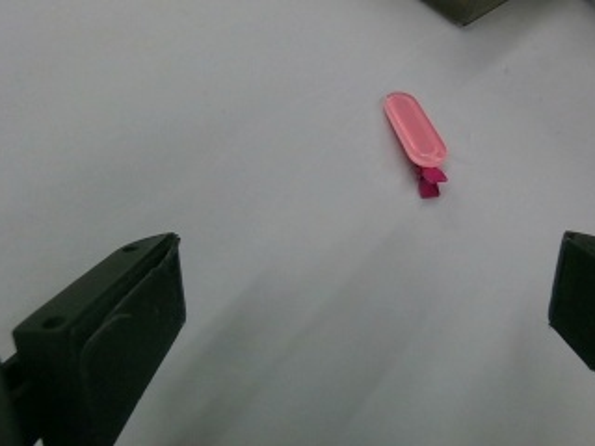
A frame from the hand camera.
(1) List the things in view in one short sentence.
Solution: There are two dark gripper jaws, a small pink item with a magenta end, and part of a dark olive box-like object on a pale surface.
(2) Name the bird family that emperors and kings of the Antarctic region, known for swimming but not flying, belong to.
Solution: Penguins
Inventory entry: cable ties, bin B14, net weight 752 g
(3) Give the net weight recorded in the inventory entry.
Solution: 752 g
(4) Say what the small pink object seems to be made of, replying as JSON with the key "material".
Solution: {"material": "plastic"}
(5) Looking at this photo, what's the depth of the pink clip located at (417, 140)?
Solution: From the viewpoint of this photo, the pink clip located at (417, 140) is 157 millimetres away.
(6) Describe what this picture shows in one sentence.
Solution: A small pink object with a darker magenta end lies on a pale surface, with the dark jaws of a gripper at the left and right edges and the corner of a dark box-like object at the top.
